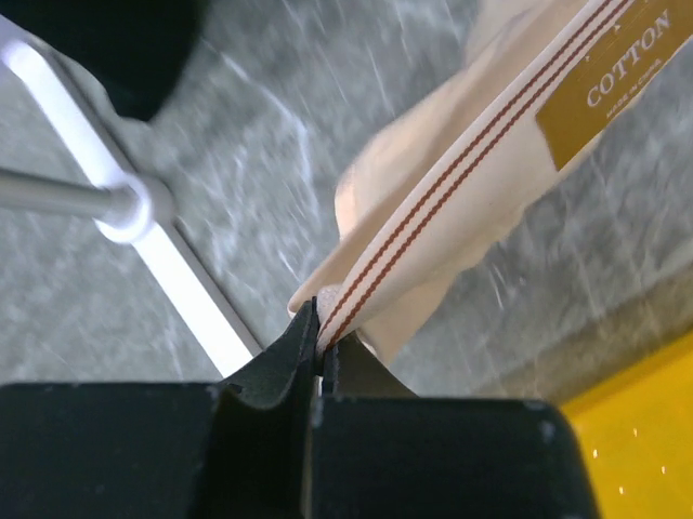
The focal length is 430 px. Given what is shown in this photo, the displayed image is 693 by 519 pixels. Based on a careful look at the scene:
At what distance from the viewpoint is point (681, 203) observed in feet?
0.834

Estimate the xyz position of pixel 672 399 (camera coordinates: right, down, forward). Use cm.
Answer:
(19.7, 8.2, 25.1)

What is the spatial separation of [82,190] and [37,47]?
0.192m

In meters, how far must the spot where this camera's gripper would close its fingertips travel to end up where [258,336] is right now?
0.192

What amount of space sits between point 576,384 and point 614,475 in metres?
0.058

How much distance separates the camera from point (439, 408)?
0.033 metres

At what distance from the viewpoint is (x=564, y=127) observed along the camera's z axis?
112mm

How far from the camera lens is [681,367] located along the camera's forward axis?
24.8cm

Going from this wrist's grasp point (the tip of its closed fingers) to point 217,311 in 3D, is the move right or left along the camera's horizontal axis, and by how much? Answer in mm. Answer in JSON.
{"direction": "left", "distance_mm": 89}

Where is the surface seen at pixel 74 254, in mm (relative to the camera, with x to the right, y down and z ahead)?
(-242, -7, 376)

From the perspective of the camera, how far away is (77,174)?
0.375 meters

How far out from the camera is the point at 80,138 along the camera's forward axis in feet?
1.147

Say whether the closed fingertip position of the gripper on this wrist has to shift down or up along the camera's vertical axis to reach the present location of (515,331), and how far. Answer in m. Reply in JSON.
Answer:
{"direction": "down", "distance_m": 0.028}

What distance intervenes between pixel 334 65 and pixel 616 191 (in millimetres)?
212

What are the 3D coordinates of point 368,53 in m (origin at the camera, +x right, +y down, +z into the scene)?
(0.017, -0.152, 0.306)

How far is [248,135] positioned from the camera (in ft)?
1.085

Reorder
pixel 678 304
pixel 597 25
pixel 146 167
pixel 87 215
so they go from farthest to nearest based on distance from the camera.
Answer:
pixel 146 167
pixel 87 215
pixel 678 304
pixel 597 25

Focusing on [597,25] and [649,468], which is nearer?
[597,25]

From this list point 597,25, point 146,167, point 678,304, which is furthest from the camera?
point 146,167

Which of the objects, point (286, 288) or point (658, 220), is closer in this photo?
point (658, 220)

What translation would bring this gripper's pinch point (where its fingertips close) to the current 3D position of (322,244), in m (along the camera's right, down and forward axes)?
(-0.011, -0.031, 0.165)

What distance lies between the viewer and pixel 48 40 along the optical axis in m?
0.248

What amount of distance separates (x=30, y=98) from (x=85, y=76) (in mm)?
67

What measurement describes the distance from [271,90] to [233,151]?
0.056 meters

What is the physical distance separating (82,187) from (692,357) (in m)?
0.399

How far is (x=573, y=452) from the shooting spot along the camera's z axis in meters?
0.032

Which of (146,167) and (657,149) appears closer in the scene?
(657,149)
